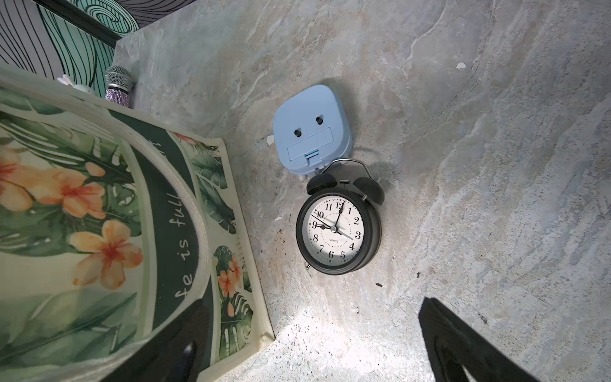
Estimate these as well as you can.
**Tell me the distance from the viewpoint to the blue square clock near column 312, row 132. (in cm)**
25.5 cm.

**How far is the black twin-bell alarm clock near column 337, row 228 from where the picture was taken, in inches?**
Around 9.0 in.

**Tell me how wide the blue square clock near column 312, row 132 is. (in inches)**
Around 3.6 in, I'd say.

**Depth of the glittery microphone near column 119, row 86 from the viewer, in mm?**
Approximately 491 mm.

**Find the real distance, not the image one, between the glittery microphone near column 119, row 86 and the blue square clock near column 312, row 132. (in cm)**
Straight line: 52.6 cm.

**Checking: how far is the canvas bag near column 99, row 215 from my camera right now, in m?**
Around 0.164 m.

